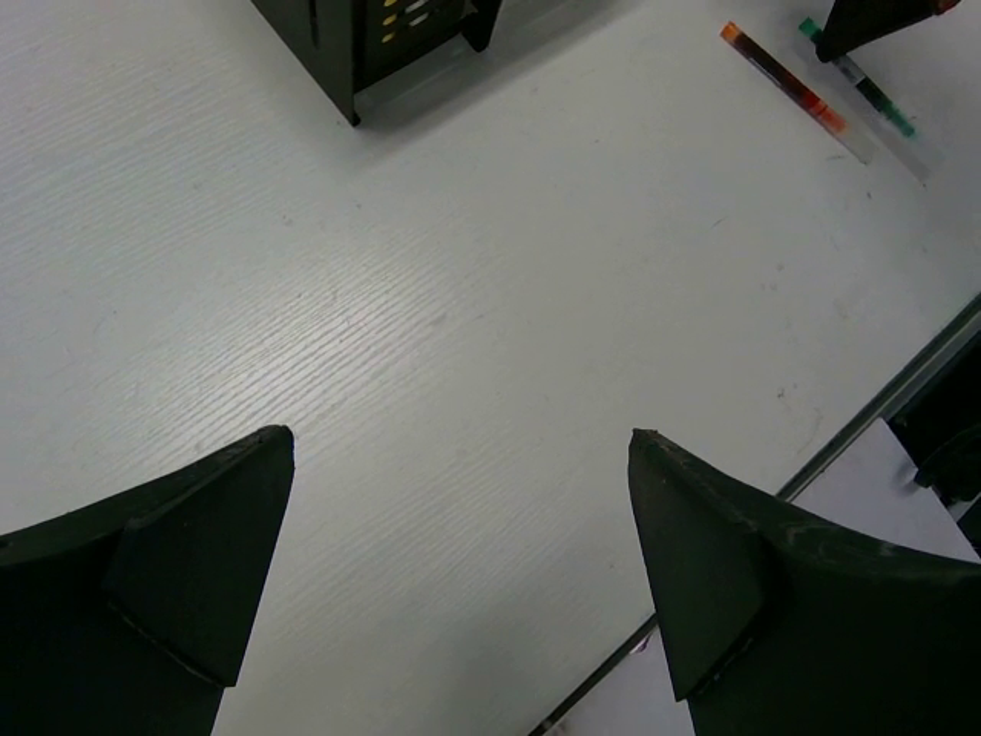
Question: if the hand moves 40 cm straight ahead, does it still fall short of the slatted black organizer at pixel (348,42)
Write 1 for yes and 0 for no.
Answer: 0

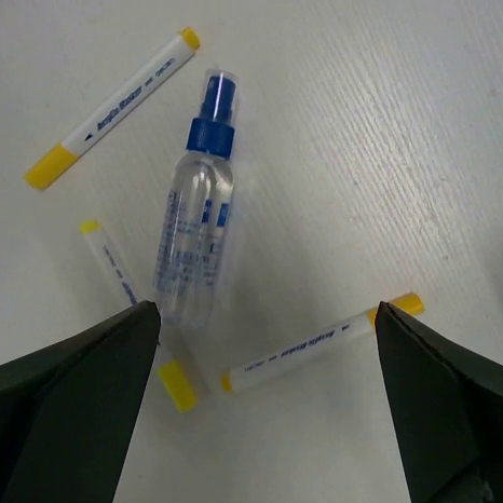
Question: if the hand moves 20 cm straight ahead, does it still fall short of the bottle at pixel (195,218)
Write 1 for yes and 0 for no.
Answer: 0

